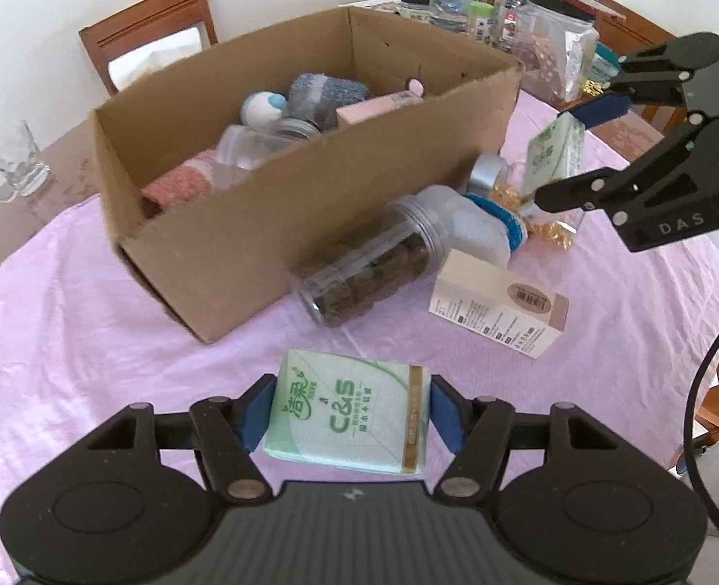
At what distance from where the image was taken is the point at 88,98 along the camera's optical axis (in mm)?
726

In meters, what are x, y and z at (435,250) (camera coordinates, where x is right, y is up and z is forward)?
(0.044, 0.024, 0.205)

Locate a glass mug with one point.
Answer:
(14, 163)

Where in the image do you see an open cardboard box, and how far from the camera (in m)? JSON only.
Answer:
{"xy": [270, 221], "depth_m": 0.172}

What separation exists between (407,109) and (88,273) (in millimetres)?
287

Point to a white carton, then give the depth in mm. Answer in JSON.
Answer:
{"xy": [498, 309], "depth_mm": 185}

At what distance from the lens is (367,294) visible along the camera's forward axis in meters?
0.201

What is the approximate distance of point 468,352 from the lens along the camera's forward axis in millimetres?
210

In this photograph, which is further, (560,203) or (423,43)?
(423,43)

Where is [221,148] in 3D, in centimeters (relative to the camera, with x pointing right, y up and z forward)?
(-9.3, 9.7, 21.9)

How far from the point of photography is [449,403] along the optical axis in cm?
11.5

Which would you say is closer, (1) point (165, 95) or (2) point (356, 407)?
(2) point (356, 407)

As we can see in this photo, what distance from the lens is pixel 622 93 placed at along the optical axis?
0.499ft

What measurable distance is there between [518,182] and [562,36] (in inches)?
9.64

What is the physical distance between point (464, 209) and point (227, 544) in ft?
0.709

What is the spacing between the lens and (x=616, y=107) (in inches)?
6.43

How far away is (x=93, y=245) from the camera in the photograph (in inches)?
10.71

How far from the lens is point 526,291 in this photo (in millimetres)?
185

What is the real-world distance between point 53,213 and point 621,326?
0.578m

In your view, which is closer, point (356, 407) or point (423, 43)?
point (356, 407)
